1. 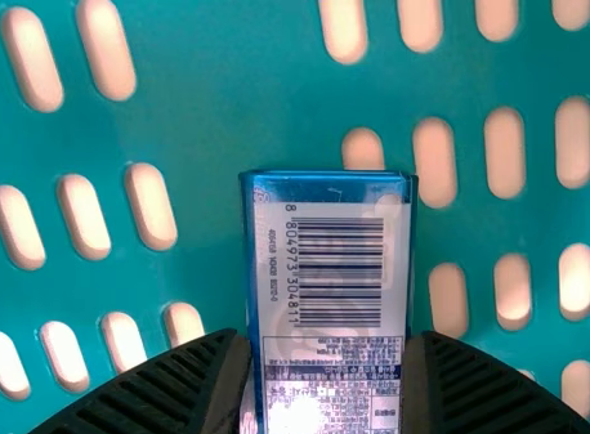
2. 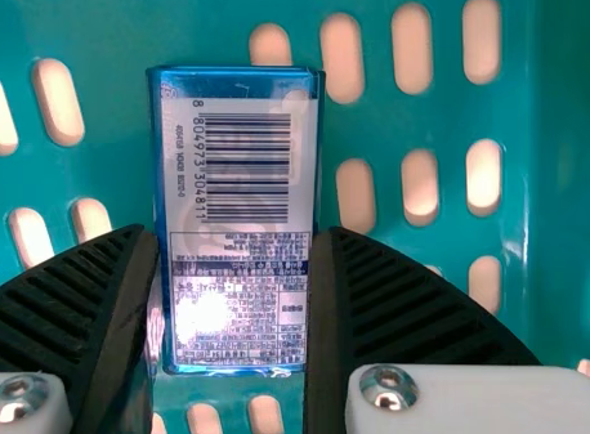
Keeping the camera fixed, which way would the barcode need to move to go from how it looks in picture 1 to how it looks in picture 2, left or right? Left
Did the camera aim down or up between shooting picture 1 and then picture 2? Down
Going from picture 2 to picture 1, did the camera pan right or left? Left
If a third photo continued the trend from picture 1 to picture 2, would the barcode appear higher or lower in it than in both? Higher
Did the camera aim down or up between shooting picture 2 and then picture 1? Up
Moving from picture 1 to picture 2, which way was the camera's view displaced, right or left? Right
